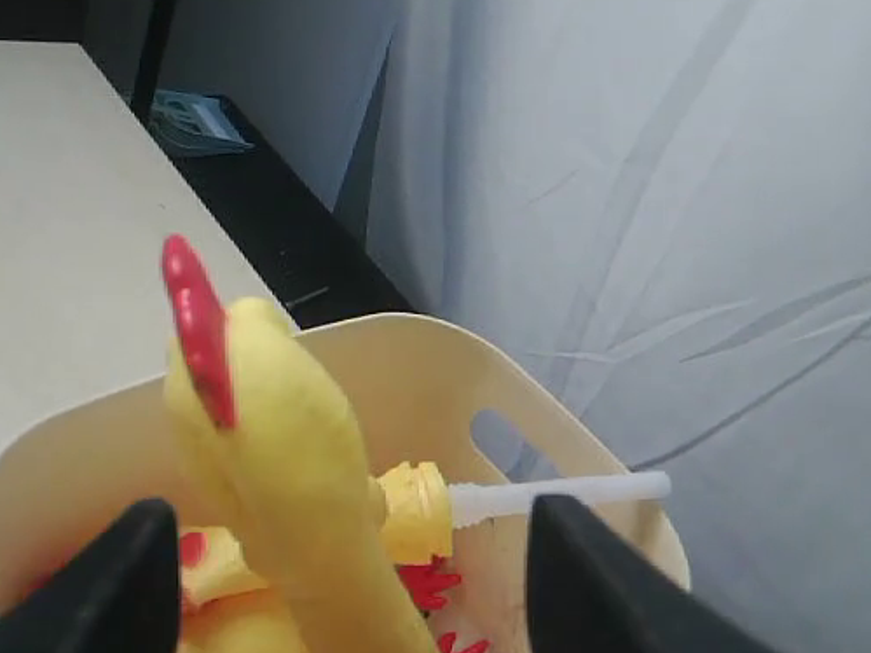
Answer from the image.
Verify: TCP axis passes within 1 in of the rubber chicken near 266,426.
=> yes
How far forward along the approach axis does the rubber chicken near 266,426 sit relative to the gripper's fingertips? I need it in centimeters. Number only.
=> 3.3
